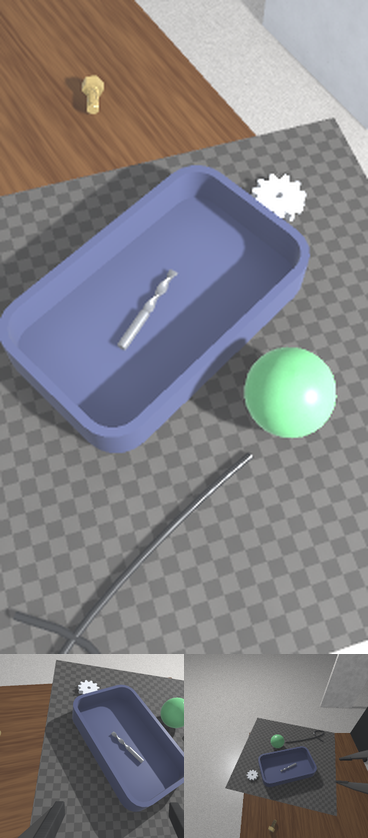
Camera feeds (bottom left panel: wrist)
TCP approach distance the gear (millimetres):
324
pre-approach fingertip alignment for the gear (millimetres):
68 left, 95 up
the ball L/R of the fingertips:
right
